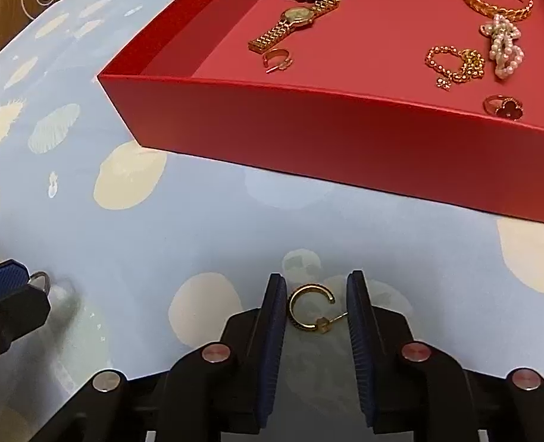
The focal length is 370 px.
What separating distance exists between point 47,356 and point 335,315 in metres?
0.129

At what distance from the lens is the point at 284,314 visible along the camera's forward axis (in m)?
0.113

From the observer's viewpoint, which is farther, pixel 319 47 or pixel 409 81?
pixel 319 47

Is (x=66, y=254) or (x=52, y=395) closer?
(x=52, y=395)

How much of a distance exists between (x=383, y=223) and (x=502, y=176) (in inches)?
1.92

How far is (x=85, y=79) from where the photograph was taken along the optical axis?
9.73 inches

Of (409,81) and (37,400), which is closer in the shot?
(37,400)

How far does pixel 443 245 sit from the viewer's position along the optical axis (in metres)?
0.126

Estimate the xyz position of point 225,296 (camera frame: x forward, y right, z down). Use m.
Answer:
(0.136, -0.018, 0.029)

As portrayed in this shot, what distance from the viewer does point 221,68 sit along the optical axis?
0.207 m

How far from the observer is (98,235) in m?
0.164

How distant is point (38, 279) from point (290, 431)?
4.59 inches

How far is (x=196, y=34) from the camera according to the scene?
200 millimetres

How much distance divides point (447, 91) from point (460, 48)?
46 mm

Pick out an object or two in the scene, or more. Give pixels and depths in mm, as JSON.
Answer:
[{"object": "planet-print bedsheet", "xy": [194, 218], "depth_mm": 156}]

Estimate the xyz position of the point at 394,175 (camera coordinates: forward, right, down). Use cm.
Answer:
(13.0, 4.5, -1.7)

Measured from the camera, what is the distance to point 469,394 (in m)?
0.060

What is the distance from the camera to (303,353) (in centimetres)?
11.9
